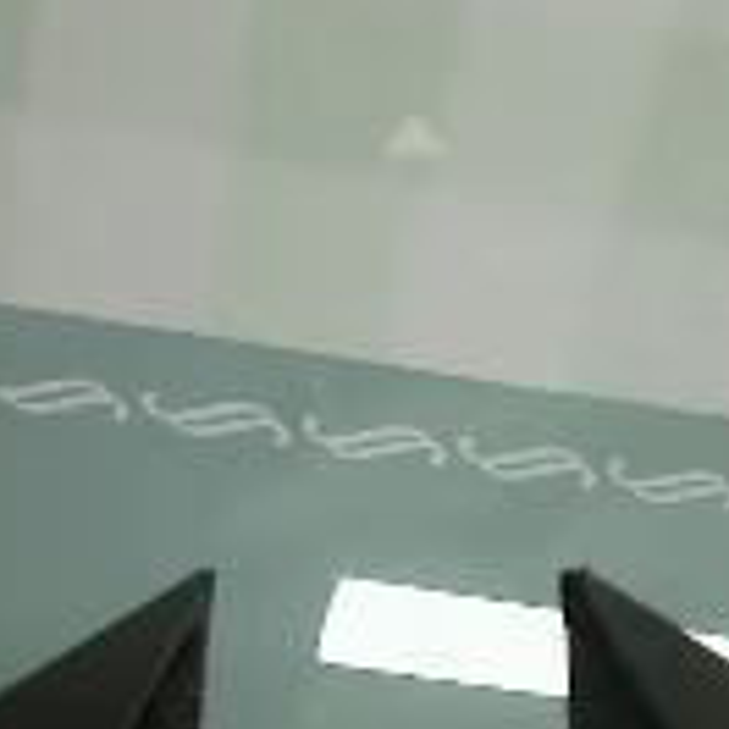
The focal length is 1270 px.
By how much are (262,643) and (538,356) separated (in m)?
0.10

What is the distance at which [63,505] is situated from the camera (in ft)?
0.98

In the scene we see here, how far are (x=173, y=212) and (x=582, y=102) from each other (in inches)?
3.49

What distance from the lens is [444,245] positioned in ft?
0.91

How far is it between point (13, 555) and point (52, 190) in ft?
0.31

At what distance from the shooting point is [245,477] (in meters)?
0.30

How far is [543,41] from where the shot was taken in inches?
10.07

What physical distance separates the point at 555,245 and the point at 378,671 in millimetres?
122

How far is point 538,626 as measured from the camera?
1.068ft

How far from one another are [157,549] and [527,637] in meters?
0.10

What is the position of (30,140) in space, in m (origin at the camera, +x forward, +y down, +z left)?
(0.258, -0.046, 0.068)

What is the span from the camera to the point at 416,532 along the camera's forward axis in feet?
1.02

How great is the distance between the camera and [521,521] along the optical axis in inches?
12.22

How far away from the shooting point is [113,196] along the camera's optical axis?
26.5 centimetres

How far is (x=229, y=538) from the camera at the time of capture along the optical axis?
30.7 centimetres

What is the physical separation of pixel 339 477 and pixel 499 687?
78 millimetres

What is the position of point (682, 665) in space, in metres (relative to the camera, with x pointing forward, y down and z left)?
(0.155, 0.037, -0.039)

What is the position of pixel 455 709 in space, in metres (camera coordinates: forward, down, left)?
(0.334, 0.091, -0.024)
